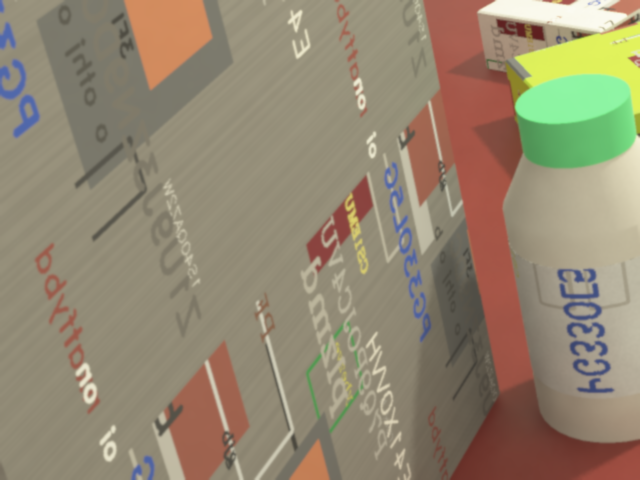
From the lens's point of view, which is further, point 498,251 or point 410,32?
point 498,251

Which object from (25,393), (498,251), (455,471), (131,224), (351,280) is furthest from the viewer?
(498,251)

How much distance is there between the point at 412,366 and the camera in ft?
1.341

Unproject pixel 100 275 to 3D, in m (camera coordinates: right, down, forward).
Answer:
(-0.040, 0.007, 0.287)

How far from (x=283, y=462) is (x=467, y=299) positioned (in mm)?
108

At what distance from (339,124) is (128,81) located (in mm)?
85

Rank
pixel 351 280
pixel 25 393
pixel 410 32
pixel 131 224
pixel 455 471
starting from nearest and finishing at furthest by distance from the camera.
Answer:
pixel 25 393
pixel 131 224
pixel 351 280
pixel 410 32
pixel 455 471

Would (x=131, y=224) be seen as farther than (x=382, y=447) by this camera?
No

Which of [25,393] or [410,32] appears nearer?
[25,393]

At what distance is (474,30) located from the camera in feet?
2.391

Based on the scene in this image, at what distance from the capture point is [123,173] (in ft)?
0.960

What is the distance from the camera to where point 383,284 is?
39.2 cm

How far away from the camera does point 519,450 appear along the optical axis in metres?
0.439

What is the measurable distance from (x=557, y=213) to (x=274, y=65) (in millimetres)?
101

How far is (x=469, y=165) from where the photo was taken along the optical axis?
605 millimetres

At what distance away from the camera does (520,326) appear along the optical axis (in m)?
0.495

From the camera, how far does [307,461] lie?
36.0 cm

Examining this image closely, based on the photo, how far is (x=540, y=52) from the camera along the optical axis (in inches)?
24.24

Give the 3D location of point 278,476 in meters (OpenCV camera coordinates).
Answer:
(-0.009, 0.053, 0.348)

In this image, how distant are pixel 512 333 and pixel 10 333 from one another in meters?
0.254

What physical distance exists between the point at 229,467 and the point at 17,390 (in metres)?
0.074

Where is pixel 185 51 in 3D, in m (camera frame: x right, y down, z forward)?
(-0.027, -0.037, 0.310)

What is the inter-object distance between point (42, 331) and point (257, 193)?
7.7 cm
